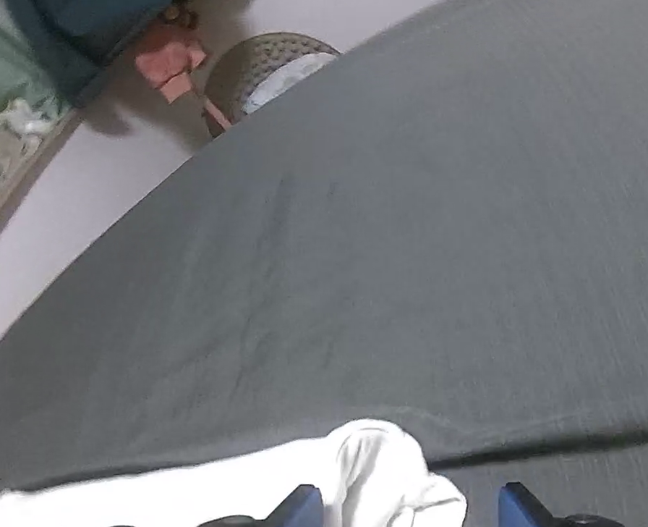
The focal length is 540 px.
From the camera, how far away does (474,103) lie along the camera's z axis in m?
0.324

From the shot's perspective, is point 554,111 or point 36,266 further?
point 36,266

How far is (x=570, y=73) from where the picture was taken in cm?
28.7

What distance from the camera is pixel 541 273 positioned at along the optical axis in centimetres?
20.7

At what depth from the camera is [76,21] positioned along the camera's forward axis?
1168 millimetres

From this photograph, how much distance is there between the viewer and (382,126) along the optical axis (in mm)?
377

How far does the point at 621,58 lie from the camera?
0.887ft

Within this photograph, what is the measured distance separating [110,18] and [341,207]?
117.6 cm

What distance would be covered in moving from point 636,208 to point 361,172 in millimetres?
186

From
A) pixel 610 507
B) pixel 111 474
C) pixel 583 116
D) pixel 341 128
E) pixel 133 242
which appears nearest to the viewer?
pixel 610 507

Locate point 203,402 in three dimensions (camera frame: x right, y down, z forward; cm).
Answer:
(-7.0, 7.6, 29.7)

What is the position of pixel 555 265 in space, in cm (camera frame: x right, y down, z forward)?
(9.2, -0.1, 20.5)

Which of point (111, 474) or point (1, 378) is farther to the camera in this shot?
point (1, 378)

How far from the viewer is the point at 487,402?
0.184m

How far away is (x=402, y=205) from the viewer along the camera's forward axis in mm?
296

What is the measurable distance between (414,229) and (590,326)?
11.7 cm

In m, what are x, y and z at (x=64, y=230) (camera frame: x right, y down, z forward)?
(-0.618, -0.102, 1.193)

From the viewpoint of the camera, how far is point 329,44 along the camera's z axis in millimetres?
1637

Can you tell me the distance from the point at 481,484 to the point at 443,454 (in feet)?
0.064

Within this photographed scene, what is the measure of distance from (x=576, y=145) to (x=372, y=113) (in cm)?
18.6

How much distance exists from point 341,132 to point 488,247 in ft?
0.674

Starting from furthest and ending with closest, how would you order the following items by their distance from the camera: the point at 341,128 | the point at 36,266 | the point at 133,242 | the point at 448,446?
the point at 36,266, the point at 133,242, the point at 341,128, the point at 448,446

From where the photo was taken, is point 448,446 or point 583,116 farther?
point 583,116
